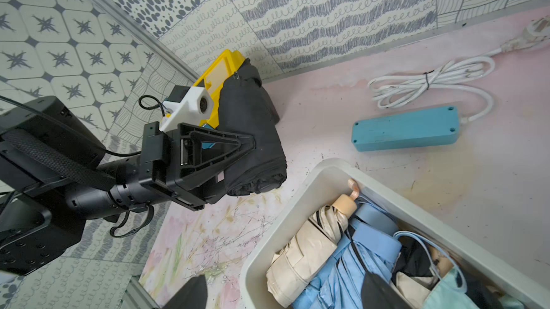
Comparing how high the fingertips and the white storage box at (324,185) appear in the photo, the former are lower.
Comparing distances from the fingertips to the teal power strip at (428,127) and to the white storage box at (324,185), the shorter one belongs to the white storage box.
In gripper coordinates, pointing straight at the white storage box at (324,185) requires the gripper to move down.
